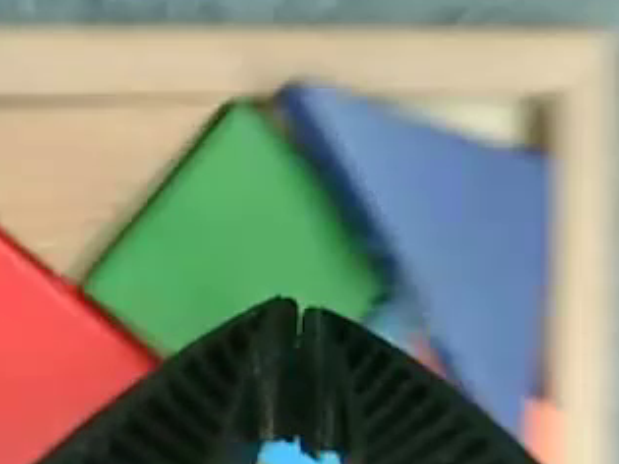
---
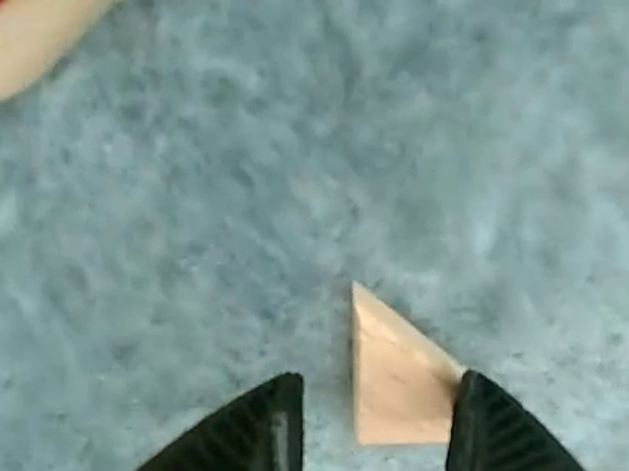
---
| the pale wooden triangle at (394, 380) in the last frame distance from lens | 13.4 centimeters |
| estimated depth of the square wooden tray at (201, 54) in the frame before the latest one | 13.7 centimeters |
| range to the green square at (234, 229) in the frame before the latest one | 13.9 centimeters |
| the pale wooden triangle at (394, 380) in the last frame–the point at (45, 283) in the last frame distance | 7.4 centimeters |
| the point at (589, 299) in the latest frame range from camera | 12.9 centimeters |
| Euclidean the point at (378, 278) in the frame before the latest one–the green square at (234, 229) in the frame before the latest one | 2.5 centimeters |
